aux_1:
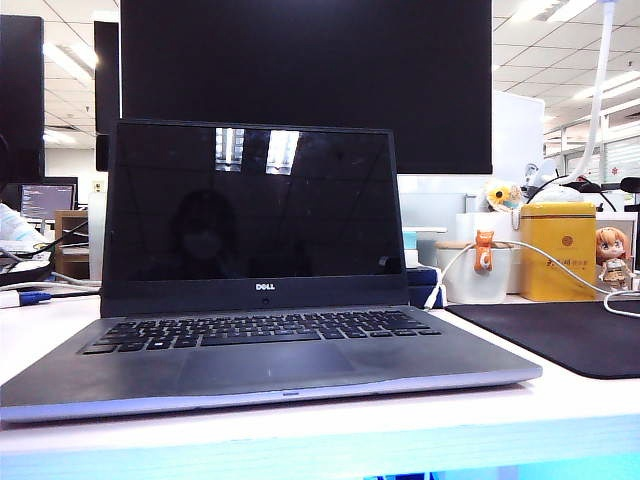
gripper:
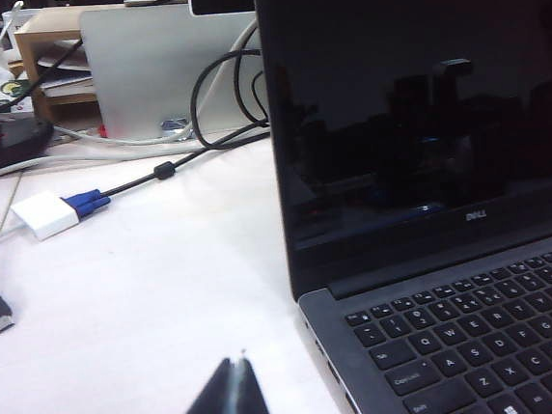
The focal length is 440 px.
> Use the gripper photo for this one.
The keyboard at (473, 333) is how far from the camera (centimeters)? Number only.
27.6
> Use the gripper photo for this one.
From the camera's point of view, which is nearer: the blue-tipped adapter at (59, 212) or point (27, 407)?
point (27, 407)
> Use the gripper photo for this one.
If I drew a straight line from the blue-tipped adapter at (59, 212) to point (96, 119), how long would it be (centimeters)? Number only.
23.7
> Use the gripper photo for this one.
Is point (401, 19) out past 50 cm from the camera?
nope
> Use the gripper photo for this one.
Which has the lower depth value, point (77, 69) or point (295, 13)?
point (295, 13)
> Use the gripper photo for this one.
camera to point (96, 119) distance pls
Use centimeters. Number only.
60.5
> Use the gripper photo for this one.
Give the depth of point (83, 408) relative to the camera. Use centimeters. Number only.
25.6
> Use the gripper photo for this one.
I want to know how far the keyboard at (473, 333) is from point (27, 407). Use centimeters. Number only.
27.1
